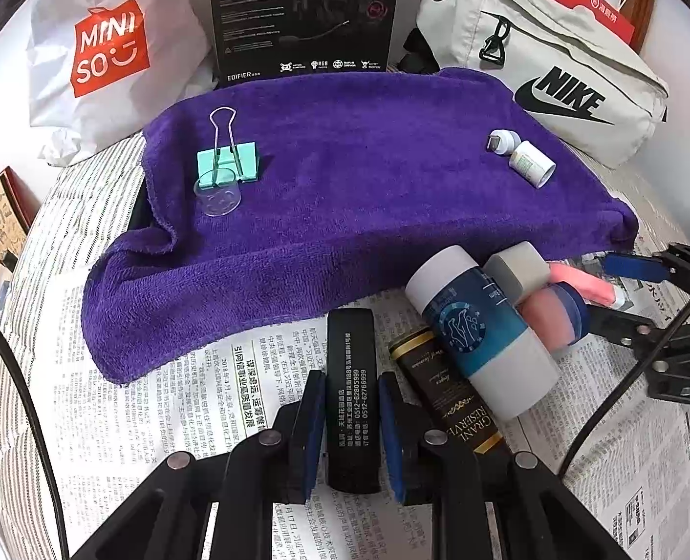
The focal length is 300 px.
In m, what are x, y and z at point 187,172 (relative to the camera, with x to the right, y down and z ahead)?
(-0.110, -0.077, 0.181)

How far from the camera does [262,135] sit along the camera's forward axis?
219 mm

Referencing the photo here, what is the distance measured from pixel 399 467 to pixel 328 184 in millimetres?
164

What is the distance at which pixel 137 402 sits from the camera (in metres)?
0.110

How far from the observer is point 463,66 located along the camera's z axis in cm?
27.0

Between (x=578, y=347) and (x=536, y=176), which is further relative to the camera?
(x=536, y=176)

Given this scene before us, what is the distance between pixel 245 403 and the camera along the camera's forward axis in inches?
4.62

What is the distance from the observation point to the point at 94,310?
0.102 m

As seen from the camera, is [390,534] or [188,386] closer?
[390,534]

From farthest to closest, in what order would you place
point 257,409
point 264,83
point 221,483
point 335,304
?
1. point 264,83
2. point 335,304
3. point 257,409
4. point 221,483

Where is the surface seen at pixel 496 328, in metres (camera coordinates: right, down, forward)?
(0.059, 0.018, 0.104)

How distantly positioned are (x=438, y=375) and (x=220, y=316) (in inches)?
3.84

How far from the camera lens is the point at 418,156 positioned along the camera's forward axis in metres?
0.209

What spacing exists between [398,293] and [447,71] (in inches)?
11.22

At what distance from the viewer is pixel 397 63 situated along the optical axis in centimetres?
36.8

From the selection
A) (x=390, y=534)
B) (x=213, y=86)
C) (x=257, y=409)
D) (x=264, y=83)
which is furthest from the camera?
(x=213, y=86)

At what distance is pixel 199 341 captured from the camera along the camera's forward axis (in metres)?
0.126

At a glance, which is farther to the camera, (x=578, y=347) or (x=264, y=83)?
(x=264, y=83)

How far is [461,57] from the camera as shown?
26.4cm

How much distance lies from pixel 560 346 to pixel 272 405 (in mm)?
146

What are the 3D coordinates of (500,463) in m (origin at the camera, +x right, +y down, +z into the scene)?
(0.042, 0.049, 0.062)

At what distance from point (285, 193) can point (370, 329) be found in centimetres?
10.3

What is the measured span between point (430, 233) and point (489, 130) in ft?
0.678
